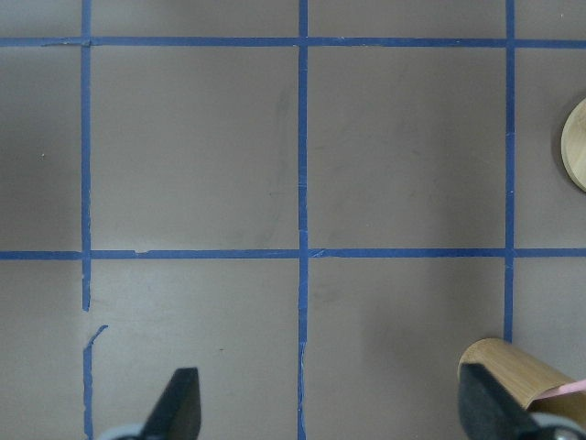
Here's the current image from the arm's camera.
Quick one: depth of the spot at column 122, row 111, in centimetres? Answer in a sentence. -> The camera is 47.3cm from the spot at column 122, row 111.
depth of the spot at column 113, row 119
Measure in centimetres. Tell me briefly. -> 47.3cm or so.
How far away from the viewer does the spot at column 249, row 327 sit, in centimetres? Tell me briefly. -> Depth: 48.3cm.
Camera distance of the spot at column 455, row 207, in centimetres? Answer in a sentence. -> It's 48.3cm away.
